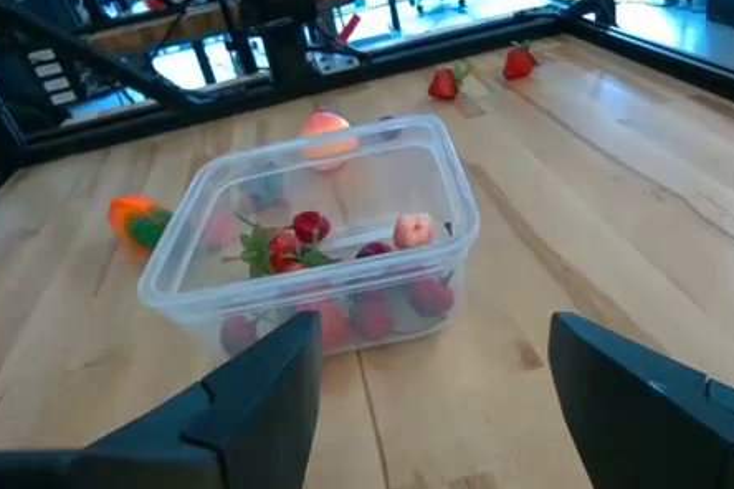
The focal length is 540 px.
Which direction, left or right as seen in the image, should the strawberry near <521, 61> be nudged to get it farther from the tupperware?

right

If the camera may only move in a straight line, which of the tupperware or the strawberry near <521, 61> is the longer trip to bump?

the strawberry

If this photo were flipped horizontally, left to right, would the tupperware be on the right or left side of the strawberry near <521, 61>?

right

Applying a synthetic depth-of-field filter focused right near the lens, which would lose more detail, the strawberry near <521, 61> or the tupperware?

the strawberry

